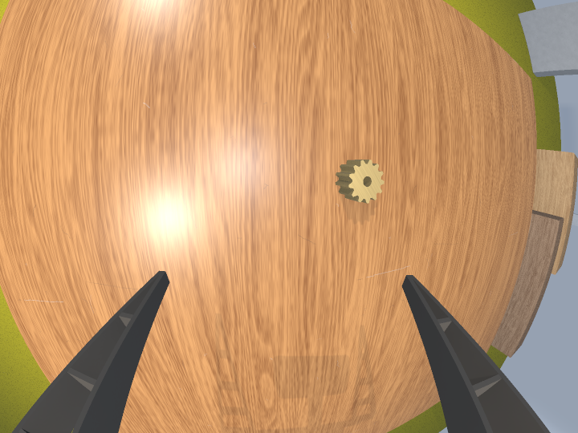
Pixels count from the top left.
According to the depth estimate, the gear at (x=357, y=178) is 15.6 centimeters from the camera.
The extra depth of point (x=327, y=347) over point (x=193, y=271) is 5.1 centimeters.
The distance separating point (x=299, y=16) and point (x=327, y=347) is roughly 28.3 centimeters.
